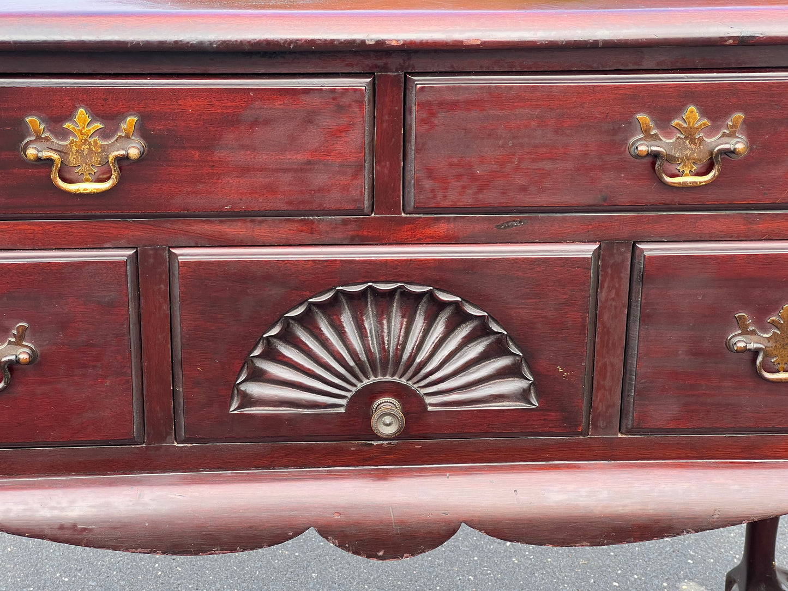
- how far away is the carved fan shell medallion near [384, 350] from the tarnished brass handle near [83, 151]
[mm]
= 287
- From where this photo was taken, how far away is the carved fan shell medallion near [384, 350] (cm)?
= 94.2
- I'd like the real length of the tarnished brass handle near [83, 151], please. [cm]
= 9.3
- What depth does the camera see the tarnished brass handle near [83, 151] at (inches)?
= 34.2
